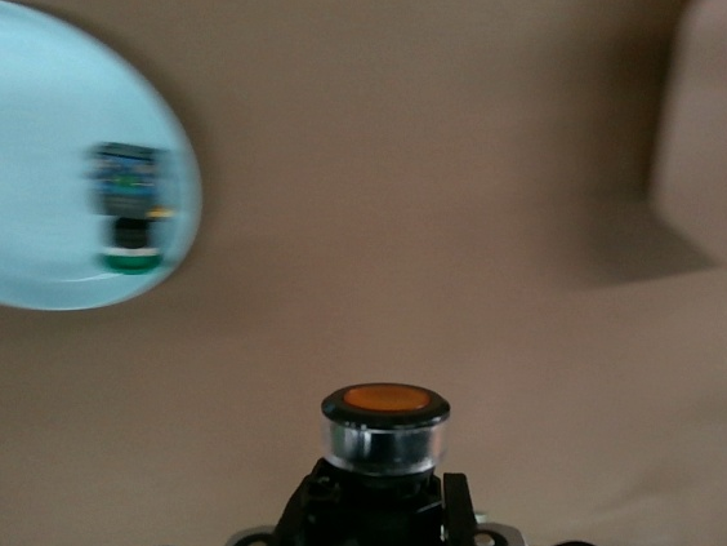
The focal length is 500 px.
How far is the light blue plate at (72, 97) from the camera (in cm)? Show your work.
Actual span ≈ 16.6 cm
Edges: (100, 44), (100, 305)
Apparent span = 305 − 44 = 261 px
Depth = focal length × actual span / apparent span = 500 × 16.6 / 261 = 31.8 cm
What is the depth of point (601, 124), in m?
0.38
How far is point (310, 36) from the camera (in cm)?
30.7
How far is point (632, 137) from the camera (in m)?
0.39
